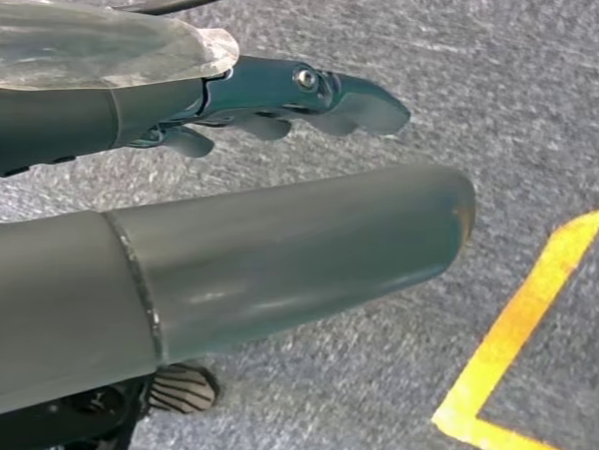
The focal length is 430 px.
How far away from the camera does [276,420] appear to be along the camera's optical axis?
2.410ft

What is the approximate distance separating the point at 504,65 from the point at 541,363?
1.484 ft

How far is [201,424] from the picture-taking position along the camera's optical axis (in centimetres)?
75.3

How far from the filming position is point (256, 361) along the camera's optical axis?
0.732 meters

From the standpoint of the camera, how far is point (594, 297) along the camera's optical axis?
65.2 cm

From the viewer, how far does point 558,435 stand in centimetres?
67.0

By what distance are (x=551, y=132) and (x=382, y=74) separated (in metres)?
0.262

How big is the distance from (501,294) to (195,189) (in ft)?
1.696

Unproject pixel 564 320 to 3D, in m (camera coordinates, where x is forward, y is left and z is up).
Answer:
(0.660, -0.397, -0.144)

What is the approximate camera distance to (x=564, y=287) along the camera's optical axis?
2.157 feet

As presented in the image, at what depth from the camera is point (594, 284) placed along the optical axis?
0.651m

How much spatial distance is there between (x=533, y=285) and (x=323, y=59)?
477 mm

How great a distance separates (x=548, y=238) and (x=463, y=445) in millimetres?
350

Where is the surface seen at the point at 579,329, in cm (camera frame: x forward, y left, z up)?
(65.7, -41.7, -15.7)

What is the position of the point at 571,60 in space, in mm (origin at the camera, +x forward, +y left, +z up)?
(638, -390, 237)

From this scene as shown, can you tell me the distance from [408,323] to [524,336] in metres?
0.175

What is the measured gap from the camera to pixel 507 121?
25.84 inches

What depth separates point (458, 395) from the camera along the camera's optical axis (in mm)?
689
